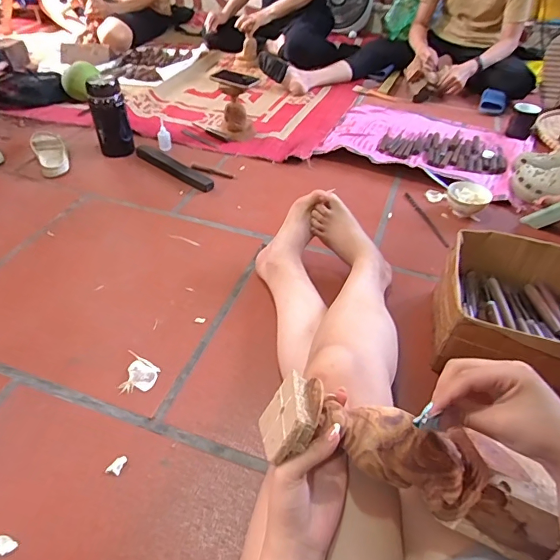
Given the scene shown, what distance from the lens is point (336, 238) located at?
2.908 ft

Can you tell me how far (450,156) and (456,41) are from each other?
41.12 inches

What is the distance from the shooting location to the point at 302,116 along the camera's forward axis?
5.073ft

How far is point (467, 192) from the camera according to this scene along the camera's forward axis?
3.689ft

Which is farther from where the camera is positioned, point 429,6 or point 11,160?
point 429,6

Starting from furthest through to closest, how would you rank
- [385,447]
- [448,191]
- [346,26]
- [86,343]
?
[346,26]
[448,191]
[86,343]
[385,447]

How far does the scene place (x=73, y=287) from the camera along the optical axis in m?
0.873

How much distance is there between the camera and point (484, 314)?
79.8cm

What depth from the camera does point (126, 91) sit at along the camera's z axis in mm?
1674

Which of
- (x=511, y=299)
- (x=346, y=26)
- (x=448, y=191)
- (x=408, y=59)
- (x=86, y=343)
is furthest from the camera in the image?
(x=346, y=26)

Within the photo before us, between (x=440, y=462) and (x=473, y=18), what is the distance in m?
2.163

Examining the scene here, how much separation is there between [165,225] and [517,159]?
3.539ft

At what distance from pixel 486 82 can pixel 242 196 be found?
1312 millimetres

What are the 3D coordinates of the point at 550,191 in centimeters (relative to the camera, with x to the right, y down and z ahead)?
(74.4, -24.3, 117.0)

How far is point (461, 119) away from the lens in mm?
1712

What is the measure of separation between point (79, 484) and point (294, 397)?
0.407 meters

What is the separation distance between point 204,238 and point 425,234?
1.848 ft

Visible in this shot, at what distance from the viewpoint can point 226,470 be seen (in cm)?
62.5

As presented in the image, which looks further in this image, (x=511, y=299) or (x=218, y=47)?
(x=218, y=47)

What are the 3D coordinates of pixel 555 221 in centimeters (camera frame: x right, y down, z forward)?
(70.6, -15.1, 109.0)

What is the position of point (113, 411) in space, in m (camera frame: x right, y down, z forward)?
(-0.269, 0.213, 0.688)

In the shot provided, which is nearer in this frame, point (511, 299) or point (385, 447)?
point (385, 447)

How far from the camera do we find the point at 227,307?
0.856 meters
